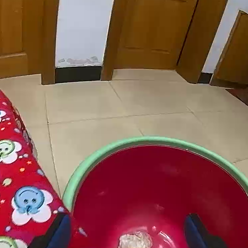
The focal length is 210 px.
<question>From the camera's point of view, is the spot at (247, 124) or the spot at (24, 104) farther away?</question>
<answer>spot at (247, 124)</answer>
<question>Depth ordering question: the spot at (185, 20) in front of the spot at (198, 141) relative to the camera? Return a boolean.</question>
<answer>false</answer>
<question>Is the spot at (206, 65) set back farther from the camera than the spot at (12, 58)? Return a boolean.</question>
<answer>true</answer>
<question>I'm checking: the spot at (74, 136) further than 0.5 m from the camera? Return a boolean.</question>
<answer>true</answer>
